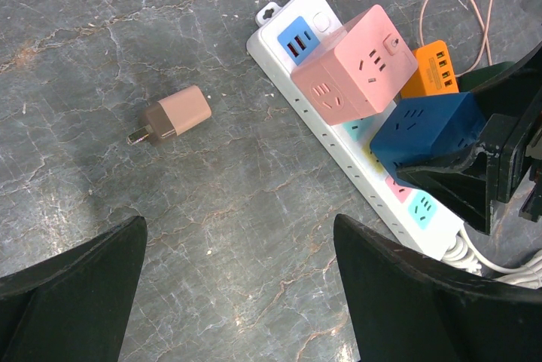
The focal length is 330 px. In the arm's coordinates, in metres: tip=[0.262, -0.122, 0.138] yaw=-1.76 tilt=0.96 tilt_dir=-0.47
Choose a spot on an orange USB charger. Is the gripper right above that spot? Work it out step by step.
Orange USB charger: at (431, 82)
Where the gripper would land: (182, 208)
Offset right in the image ≈ 0.254 m
Offset up in the image ≈ 0.126 m
Image right, in the arm's axes = (cos(yaw), sin(yaw)) = (cos(-1.76), sin(-1.76)) = (-0.188, -0.982)
Image up, in the arm's axes = (-sin(yaw), cos(yaw)) = (0.982, -0.188)
Move = offset right · image right + offset up · image up = 0.254 · (-0.188, -0.982) + 0.126 · (0.982, -0.188) = (0.076, -0.273) m
Target = tip + move = (0.262, -0.122) + (0.076, -0.273) = (0.338, -0.395) m
Length of the move = √(0.076² + (-0.273)²) = 0.283 m
Lined up (within 0.02 m)? 0.283 ≥ 0.02, so no
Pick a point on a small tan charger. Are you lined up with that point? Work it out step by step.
Small tan charger: at (181, 111)
Where the gripper would land: (182, 208)
Offset right in the image ≈ -0.009 m
Offset up in the image ≈ 0.070 m
Image right, in the arm's axes = (cos(yaw), sin(yaw)) = (cos(-1.76), sin(-1.76)) = (-0.188, -0.982)
Image up, in the arm's axes = (-sin(yaw), cos(yaw)) = (0.982, -0.188)
Move = offset right · image right + offset up · image up = -0.009 · (-0.188, -0.982) + 0.070 · (0.982, -0.188) = (0.070, -0.004) m
Target = tip + move = (0.262, -0.122) + (0.070, -0.004) = (0.332, -0.126) m
Length of the move = √(0.070² + (-0.004)²) = 0.070 m
Lined up (within 0.02 m)? 0.070 ≥ 0.02, so no
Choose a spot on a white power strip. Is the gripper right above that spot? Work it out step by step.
White power strip: at (422, 222)
Where the gripper would land: (182, 208)
Offset right in the image ≈ 0.244 m
Offset up in the image ≈ -0.020 m
Image right, in the arm's axes = (cos(yaw), sin(yaw)) = (cos(-1.76), sin(-1.76)) = (-0.188, -0.982)
Image up, in the arm's axes = (-sin(yaw), cos(yaw)) = (0.982, -0.188)
Move = offset right · image right + offset up · image up = 0.244 · (-0.188, -0.982) + (-0.020) · (0.982, -0.188) = (-0.066, -0.236) m
Target = tip + move = (0.262, -0.122) + (-0.066, -0.236) = (0.196, -0.358) m
Length of the move = √((-0.066)² + (-0.236)²) = 0.245 m
Lined up (within 0.02 m)? 0.245 ≥ 0.02, so no
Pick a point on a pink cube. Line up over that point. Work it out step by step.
Pink cube: at (356, 71)
Where the gripper would land: (182, 208)
Offset right in the image ≈ 0.104 m
Offset up in the image ≈ 0.097 m
Image right, in the arm's axes = (cos(yaw), sin(yaw)) = (cos(-1.76), sin(-1.76)) = (-0.188, -0.982)
Image up, in the arm's axes = (-sin(yaw), cos(yaw)) = (0.982, -0.188)
Move = offset right · image right + offset up · image up = 0.104 · (-0.188, -0.982) + 0.097 · (0.982, -0.188) = (0.076, -0.120) m
Target = tip + move = (0.262, -0.122) + (0.076, -0.120) = (0.338, -0.242) m
Length of the move = √(0.076² + (-0.120)²) = 0.142 m
Lined up already (within 0.02 m)? 0.142 ≥ 0.02, so no
